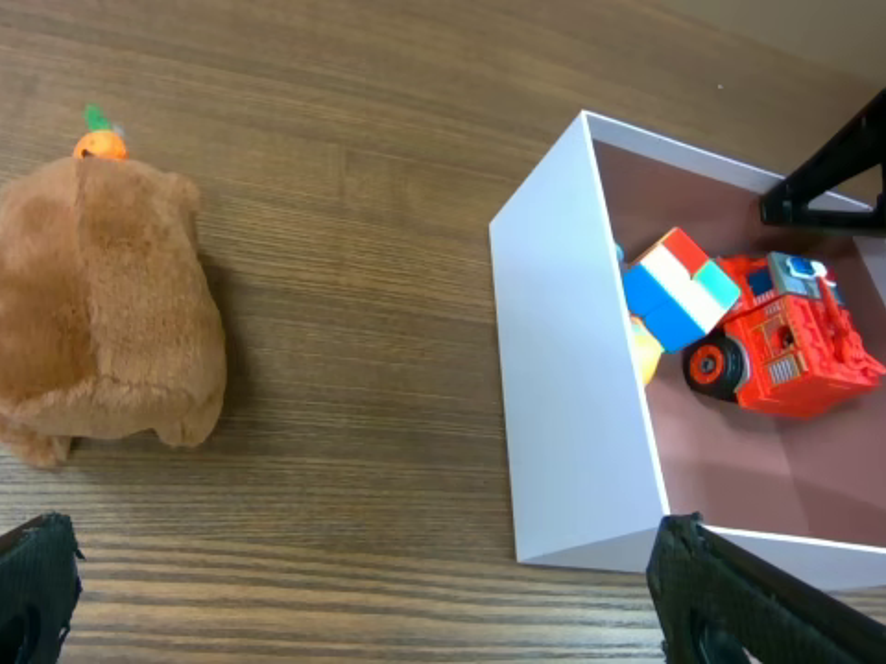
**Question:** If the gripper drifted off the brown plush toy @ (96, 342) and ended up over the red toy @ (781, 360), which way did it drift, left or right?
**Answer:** Right.

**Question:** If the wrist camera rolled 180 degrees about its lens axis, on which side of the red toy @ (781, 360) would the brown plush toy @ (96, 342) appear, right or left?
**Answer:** Right.

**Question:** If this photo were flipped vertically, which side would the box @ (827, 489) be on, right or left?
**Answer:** Right.

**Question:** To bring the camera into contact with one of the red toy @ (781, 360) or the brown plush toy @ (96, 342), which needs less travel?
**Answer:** The brown plush toy.

